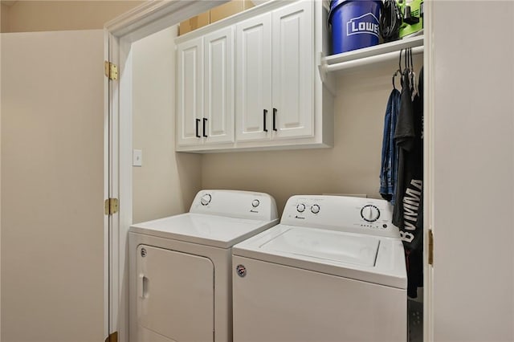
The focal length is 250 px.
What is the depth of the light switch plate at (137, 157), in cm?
174.3
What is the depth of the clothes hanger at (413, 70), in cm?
135.0
